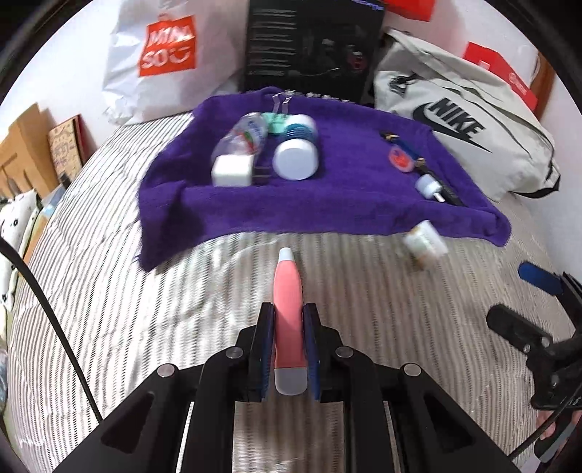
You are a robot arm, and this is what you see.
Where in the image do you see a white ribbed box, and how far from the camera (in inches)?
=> I can't tell, because I don't see any white ribbed box.
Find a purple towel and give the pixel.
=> column 345, row 203
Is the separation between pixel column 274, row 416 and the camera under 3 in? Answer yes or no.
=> No.
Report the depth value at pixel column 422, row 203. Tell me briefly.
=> Looks like 5.9 in.
